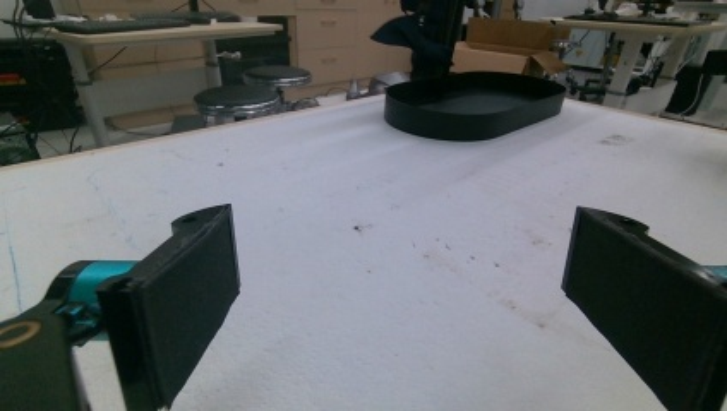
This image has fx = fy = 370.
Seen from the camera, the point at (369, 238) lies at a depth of 23.7 centimetres.
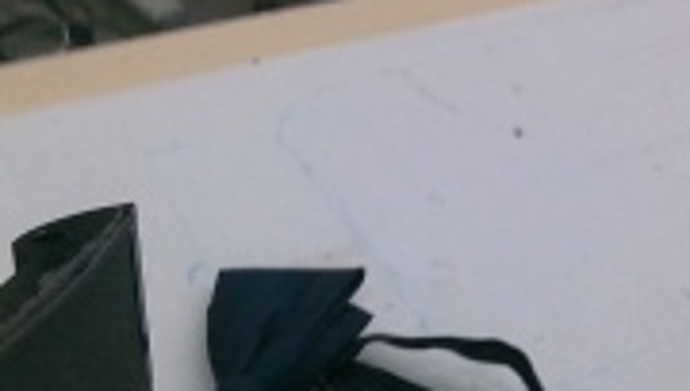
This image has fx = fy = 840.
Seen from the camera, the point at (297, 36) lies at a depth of 44.2 centimetres.
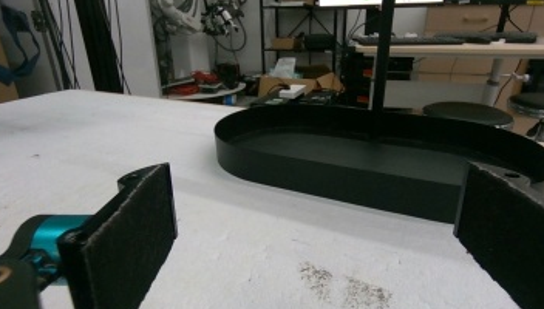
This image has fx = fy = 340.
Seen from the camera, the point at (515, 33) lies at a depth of 152.0 centimetres.
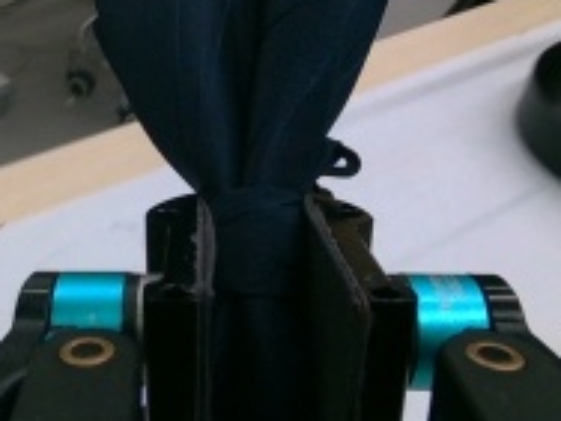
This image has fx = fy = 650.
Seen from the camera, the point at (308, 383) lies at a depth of 8.3 centimetres.
